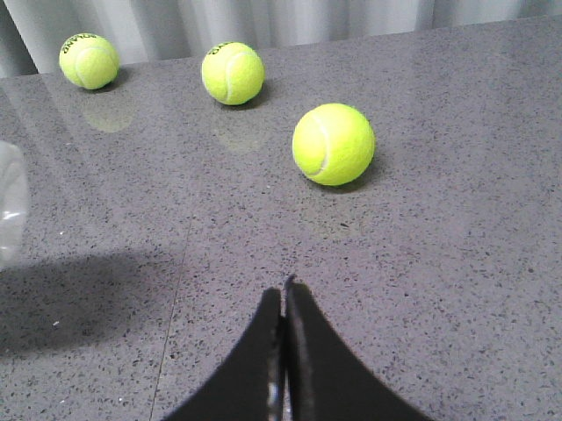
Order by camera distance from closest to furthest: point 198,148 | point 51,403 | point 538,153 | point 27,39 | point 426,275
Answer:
point 51,403, point 426,275, point 538,153, point 198,148, point 27,39

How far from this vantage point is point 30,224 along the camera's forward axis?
373 millimetres

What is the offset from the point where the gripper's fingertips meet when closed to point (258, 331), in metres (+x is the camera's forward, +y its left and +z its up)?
(-0.028, 0.006, 0.005)

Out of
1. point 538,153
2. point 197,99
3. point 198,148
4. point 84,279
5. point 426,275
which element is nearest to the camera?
point 426,275

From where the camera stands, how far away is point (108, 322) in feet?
0.94

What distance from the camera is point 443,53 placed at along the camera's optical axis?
21.70 inches

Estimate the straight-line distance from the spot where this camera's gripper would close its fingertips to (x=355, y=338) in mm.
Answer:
155

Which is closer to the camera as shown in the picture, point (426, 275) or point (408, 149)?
point (426, 275)

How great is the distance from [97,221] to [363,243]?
223 mm

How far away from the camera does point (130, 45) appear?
0.62 m

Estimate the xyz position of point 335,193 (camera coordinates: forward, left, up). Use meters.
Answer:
(0.362, -0.044, 0.007)

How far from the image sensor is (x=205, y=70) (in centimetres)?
47.7

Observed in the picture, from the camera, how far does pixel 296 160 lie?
1.177 feet

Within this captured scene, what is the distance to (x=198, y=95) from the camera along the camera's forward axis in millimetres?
536

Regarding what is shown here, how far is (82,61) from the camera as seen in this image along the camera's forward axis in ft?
1.74

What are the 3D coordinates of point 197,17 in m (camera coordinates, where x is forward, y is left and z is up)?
(0.608, 0.122, 0.259)

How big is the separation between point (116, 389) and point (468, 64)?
1.641 feet

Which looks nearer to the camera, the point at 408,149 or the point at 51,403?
the point at 51,403

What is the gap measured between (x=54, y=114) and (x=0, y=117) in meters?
0.07

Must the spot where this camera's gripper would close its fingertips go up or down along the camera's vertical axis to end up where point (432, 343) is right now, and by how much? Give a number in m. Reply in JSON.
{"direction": "down", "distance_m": 0.051}

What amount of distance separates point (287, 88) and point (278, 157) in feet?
0.48

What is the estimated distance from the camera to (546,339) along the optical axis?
245 millimetres

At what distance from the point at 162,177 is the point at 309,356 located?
0.35 metres

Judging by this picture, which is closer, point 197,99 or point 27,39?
point 197,99

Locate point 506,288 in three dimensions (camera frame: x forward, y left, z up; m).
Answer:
(0.274, -0.140, -0.055)

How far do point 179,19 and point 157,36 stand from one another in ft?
0.13

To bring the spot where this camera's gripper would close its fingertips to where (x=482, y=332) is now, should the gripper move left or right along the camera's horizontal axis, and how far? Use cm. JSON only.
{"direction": "right", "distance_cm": 11.5}
